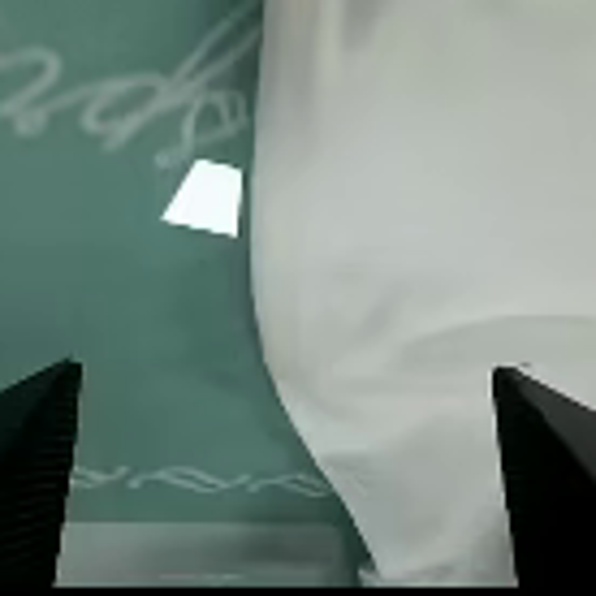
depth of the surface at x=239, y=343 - 0.26 m
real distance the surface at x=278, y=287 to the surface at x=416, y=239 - 0.04 m
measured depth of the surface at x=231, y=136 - 0.22 m
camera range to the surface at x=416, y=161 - 0.23 m
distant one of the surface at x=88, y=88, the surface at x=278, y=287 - the surface at x=278, y=287
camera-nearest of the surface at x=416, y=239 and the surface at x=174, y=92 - the surface at x=174, y=92
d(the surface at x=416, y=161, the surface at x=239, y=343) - 0.07 m
